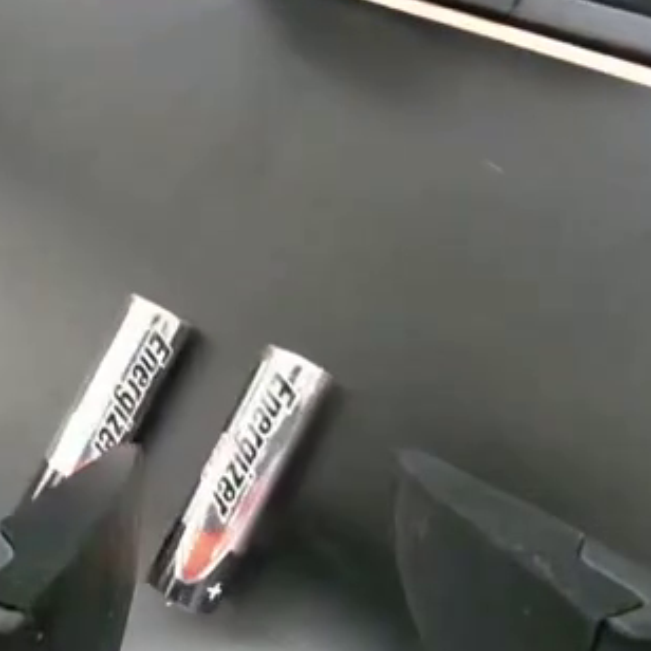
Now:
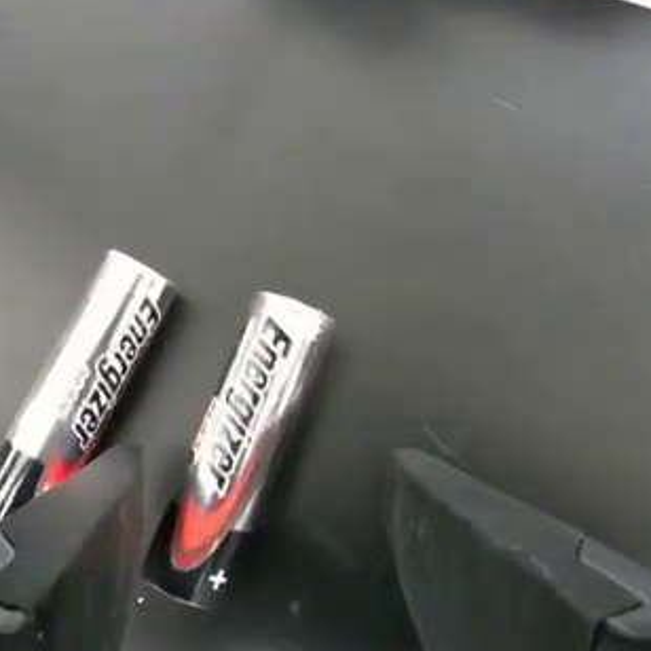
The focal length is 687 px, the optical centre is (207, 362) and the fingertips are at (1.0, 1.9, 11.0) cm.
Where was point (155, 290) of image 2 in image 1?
[170, 328]
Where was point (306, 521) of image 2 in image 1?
[304, 538]
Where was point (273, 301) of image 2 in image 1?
[280, 355]
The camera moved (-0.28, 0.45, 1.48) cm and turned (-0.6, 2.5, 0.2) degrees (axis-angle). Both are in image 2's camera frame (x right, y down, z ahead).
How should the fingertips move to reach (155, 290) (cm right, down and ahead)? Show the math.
In image 1: (170, 328)
Lens distortion: small
Corrected for the turn = (170, 328) rotated by (0.6, -2.5, -0.2) degrees = (140, 321)
Parallax in y = 321 − 290 = 31 px
Pixels from centre = 321 − 362 = -41 px
Depth = (focal length × move down − pixels from centre × move ahead) / parallax = (687 × 0.45 − (-41) × 1.48) / 31 = (309.15 − (-60.68)) / 31 = 369.83 / 31 = 11.9 cm
Right of the camera = (x − centre x) × depth / focal length = (155 − 207) × 11.9 / 687 = -0.9 cm
Down from the camera = (y − centre y) × depth / focal length = (290 − 362) × 11.9 / 687 = -1.2 cm
From the fingertips = (right, down, depth) − fingertips = (-0.9, -1.2, 11.9) − (1.0, 1.9, 11.0) = (-1.9, -3.1, 0.9) cm
Between the fingers? no
